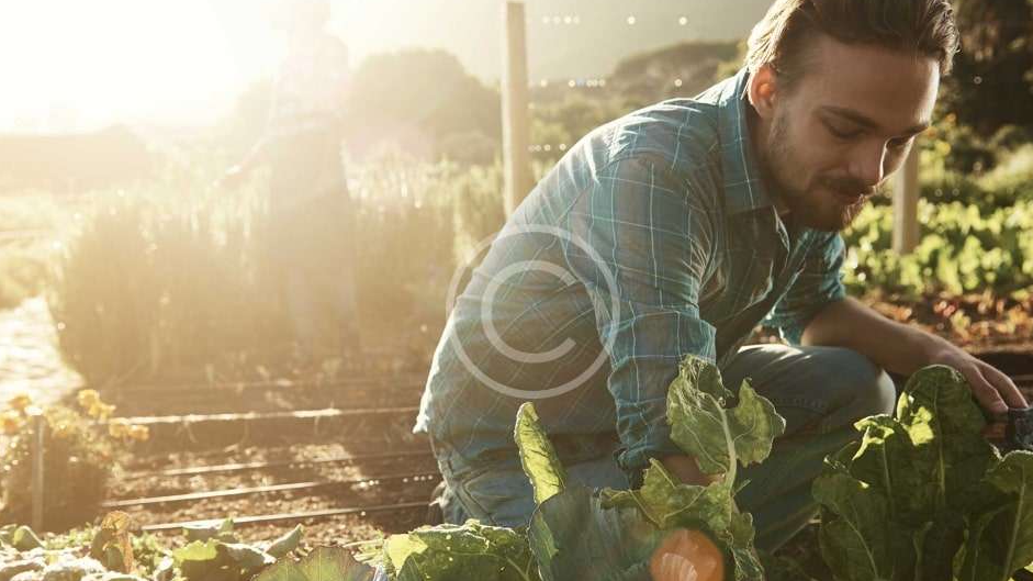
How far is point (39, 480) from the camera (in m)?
3.193
